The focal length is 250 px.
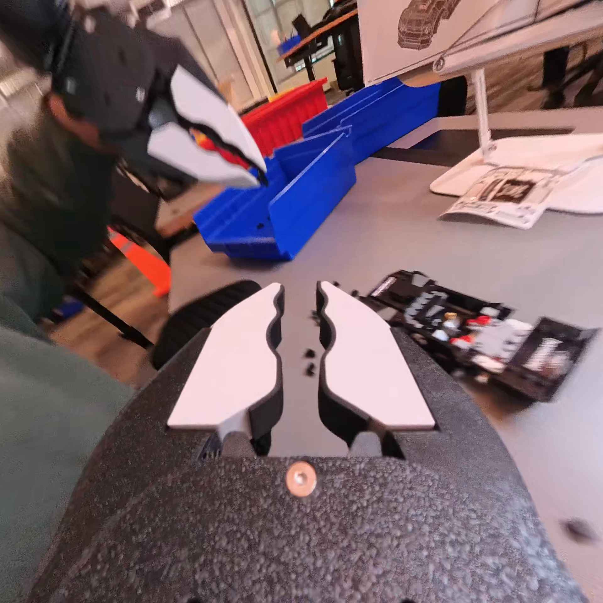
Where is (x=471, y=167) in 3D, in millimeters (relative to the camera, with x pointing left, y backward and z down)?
(-271, -402, -213)

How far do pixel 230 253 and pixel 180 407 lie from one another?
0.467 m

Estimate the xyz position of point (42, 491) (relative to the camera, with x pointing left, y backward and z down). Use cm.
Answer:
(16.2, -15.8, 11.9)

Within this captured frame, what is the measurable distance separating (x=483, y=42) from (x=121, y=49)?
1.077ft

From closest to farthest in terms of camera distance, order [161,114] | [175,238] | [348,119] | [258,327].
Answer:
[258,327] < [161,114] < [348,119] < [175,238]

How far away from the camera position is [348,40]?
2627 mm

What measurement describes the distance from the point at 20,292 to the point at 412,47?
0.525m

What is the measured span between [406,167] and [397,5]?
0.246 metres

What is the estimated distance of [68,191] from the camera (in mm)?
260

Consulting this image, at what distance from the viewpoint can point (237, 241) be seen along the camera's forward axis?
0.446m

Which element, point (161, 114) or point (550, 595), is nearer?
point (550, 595)

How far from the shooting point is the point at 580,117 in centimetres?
38.7

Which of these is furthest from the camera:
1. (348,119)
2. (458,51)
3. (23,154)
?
(348,119)

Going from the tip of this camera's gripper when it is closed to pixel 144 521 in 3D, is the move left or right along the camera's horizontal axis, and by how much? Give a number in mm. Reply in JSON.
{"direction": "left", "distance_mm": 27}

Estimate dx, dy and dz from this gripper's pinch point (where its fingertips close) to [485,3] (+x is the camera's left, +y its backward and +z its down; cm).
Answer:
(-17.4, -9.5, -27.4)

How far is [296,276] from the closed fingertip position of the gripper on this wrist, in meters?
0.250

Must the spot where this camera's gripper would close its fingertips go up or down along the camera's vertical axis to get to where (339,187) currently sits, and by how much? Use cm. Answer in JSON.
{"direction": "up", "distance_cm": 21.4}

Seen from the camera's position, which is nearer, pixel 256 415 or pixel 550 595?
pixel 550 595

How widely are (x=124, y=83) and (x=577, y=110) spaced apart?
2.062 ft

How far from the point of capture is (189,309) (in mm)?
410

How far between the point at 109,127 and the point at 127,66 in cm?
4.3

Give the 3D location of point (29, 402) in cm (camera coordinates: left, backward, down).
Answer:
(20.1, -18.8, 7.5)

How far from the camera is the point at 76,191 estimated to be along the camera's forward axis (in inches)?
10.35

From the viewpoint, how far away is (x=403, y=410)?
2.60 inches

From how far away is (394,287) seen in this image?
25.0cm

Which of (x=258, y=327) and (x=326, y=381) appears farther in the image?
(x=258, y=327)

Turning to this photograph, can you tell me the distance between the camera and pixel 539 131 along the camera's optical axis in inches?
15.92
